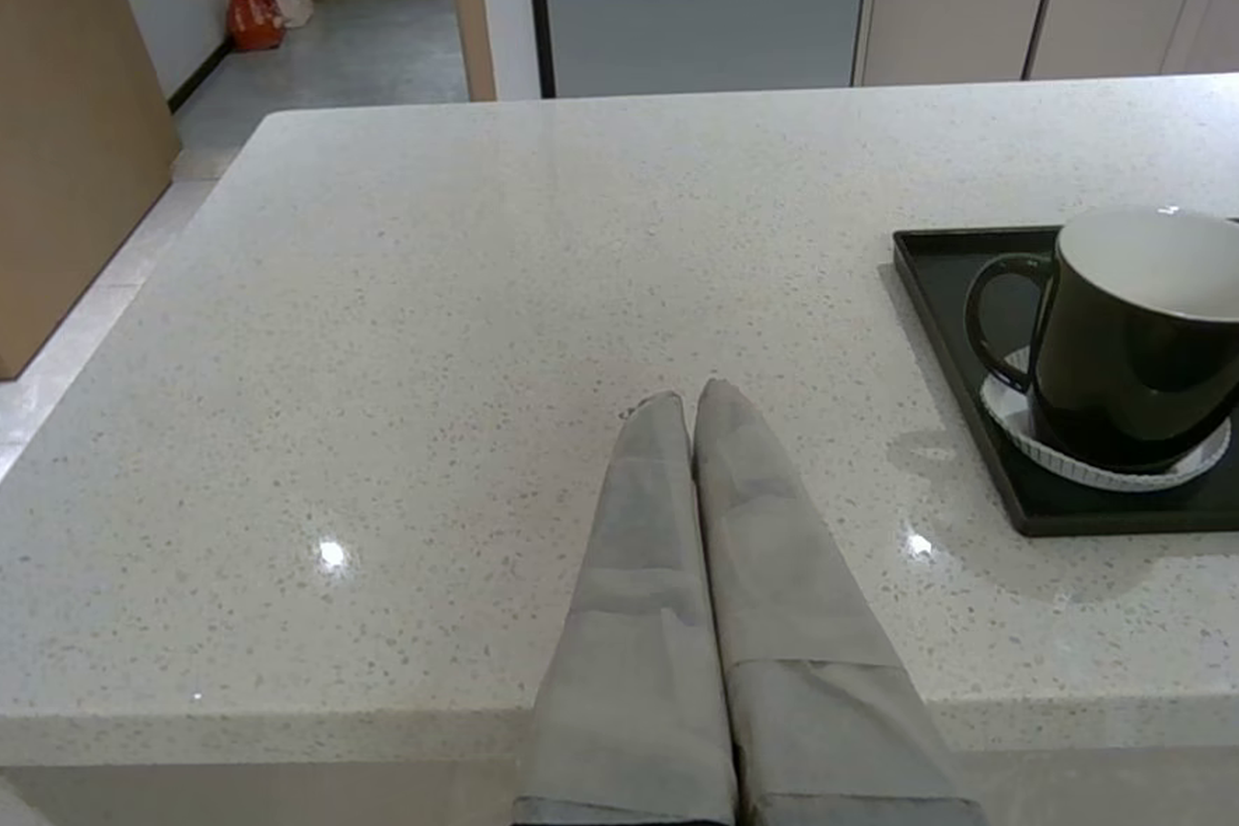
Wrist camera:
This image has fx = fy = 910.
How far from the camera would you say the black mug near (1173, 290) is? 37 cm
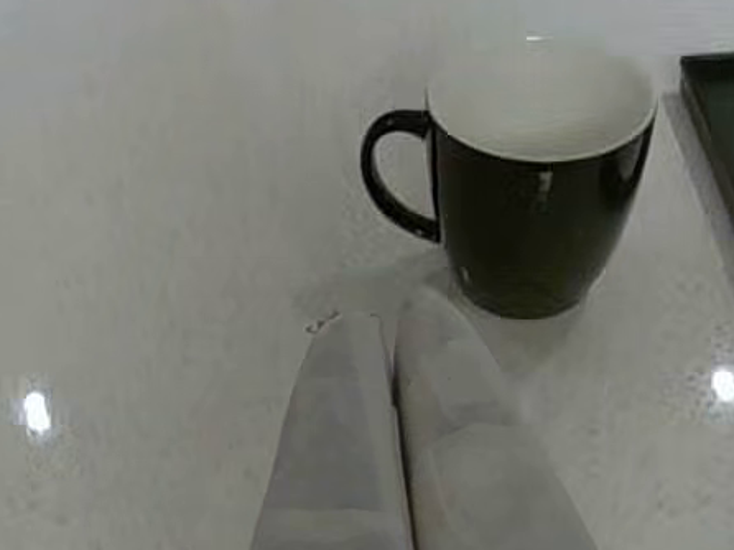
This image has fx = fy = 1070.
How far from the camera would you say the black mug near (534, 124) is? 47 cm
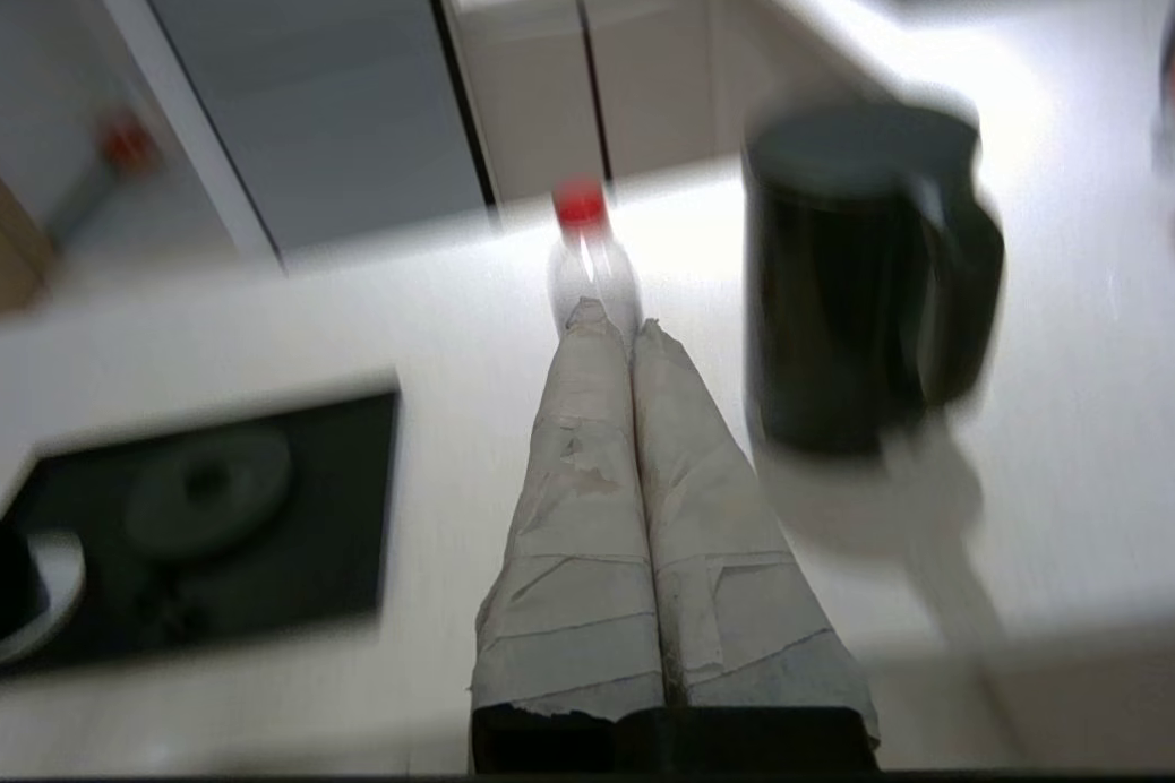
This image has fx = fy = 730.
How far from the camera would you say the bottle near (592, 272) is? 45 cm
